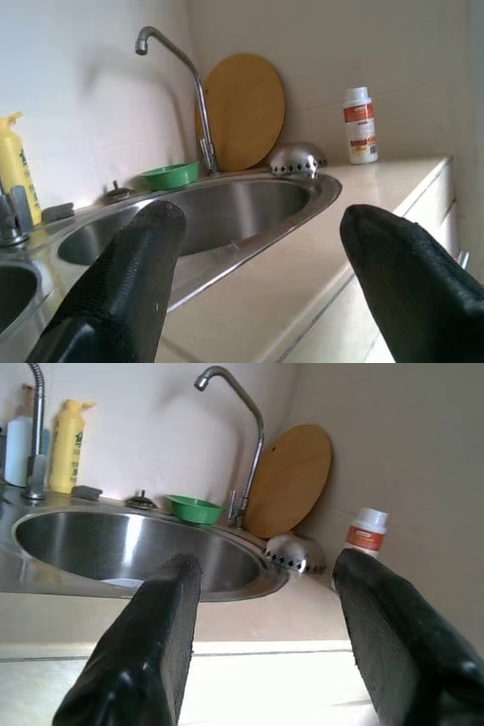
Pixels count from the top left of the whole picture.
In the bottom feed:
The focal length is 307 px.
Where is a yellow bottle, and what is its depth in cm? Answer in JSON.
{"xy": [67, 445], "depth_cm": 60.0}
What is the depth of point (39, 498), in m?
0.552
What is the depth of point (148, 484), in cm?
72.9
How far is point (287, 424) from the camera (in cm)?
80.5
